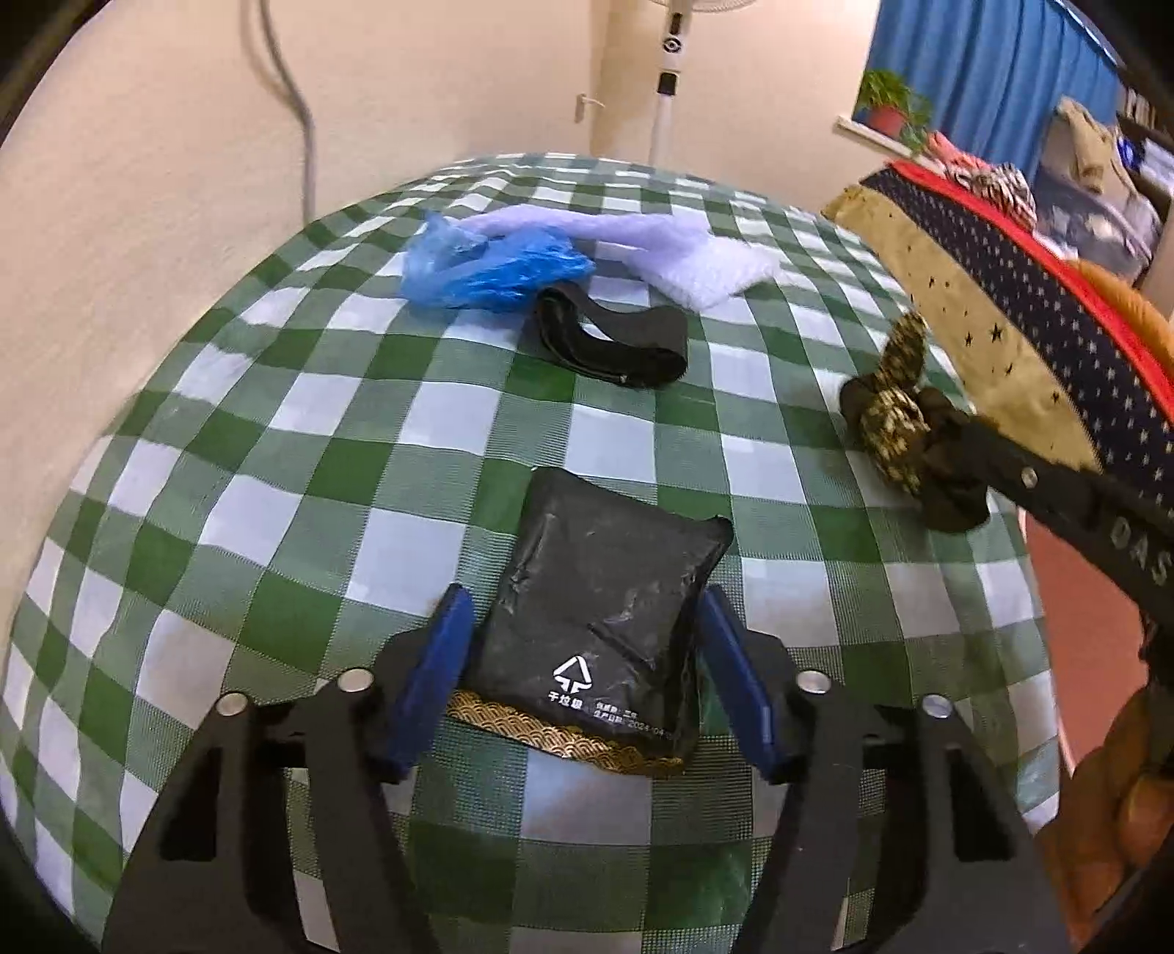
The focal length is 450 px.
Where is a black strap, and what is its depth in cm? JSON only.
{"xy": [616, 344], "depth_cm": 17.3}
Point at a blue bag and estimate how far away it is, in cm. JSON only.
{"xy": [483, 267], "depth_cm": 18.1}
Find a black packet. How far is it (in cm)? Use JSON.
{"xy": [608, 609], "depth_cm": 11.8}
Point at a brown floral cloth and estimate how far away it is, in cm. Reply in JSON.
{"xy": [894, 410], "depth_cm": 14.7}
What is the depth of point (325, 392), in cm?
16.1
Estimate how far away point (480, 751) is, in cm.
9.8
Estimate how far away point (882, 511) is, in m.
0.157
